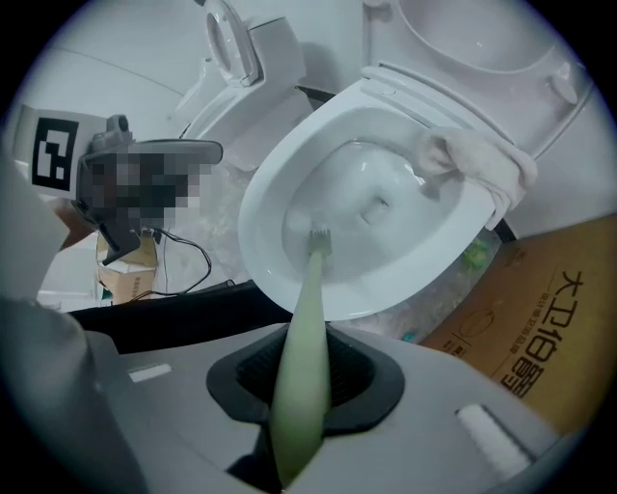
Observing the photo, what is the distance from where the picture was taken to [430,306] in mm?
470

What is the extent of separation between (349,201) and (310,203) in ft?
0.419

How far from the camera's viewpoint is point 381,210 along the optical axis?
0.434 metres

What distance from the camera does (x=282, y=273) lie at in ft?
0.757

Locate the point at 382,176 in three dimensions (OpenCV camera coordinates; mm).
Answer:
(199, -200, 346)

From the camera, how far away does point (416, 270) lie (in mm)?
158

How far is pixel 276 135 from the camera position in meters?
0.678

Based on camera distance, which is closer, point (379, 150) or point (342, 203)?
point (379, 150)

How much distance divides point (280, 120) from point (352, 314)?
0.905 m

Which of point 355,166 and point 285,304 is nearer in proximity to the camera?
point 285,304

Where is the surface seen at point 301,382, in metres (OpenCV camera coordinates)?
(-0.004, 0.065, 0.057)

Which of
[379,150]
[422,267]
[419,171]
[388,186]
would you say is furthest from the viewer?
[388,186]

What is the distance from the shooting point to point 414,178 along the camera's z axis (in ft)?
0.935

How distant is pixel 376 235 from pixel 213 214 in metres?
0.989

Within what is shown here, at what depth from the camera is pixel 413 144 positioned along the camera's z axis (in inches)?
8.66

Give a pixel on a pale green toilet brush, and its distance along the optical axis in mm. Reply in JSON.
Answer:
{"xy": [301, 329], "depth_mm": 87}

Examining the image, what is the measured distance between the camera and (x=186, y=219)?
0.994 meters

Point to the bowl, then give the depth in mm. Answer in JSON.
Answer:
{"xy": [386, 155], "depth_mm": 307}
